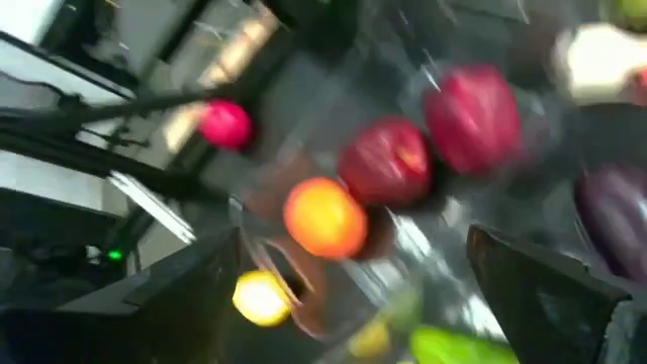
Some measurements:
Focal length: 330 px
### Give me the side offset to the purple eggplant at x=612, y=190, measured from the fingertips. Give it in inches. Count right as positive.
6.4

### How far from the camera would you say the orange at x=325, y=215 is (inches)?
11.6

### From the jaws, how far left or right is the red apple at x=385, y=161 (inches)? Use signs: + is right.
1.3

